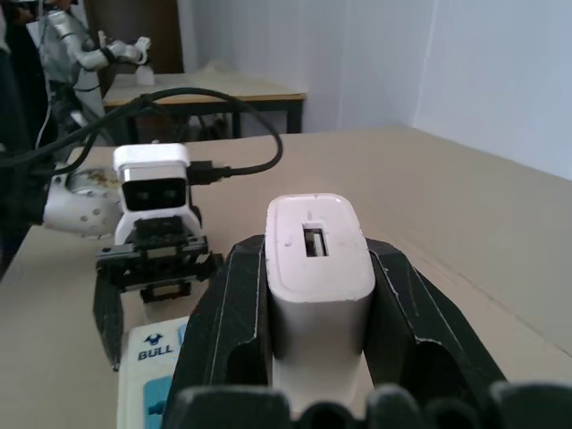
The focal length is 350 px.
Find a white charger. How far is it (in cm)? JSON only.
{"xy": [320, 274], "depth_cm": 7.1}
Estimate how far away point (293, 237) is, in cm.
8.0
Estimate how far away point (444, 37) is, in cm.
80.8
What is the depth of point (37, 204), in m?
0.288
